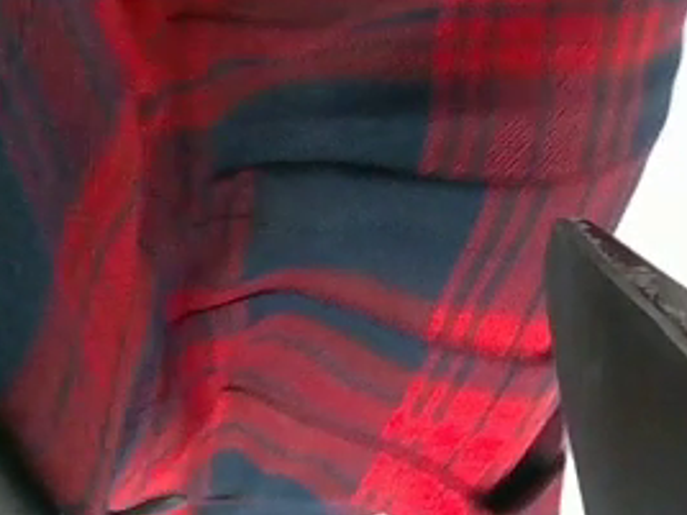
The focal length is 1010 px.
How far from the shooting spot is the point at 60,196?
0.409 ft

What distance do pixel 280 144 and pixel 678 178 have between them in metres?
0.105

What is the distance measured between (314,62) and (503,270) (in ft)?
0.187

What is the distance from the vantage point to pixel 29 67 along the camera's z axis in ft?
0.382

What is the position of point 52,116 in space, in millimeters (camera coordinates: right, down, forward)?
(-35, -17, 121)

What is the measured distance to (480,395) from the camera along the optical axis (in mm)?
213

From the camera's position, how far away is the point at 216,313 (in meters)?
0.189

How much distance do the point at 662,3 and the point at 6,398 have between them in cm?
13.7

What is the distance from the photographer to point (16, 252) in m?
0.118

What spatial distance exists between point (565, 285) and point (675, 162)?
9.7 cm

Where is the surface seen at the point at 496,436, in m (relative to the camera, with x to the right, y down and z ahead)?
(0.031, 0.036, 0.219)

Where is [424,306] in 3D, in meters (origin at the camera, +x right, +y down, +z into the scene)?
(0.015, 0.008, 0.199)

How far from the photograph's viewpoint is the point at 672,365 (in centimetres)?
10.7

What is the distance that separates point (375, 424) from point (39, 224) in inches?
4.27

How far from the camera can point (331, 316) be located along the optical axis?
0.196 metres

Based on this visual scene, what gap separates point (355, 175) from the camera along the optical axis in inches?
7.25

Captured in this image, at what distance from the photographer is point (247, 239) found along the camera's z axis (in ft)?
0.603

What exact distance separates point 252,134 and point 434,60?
0.111 feet
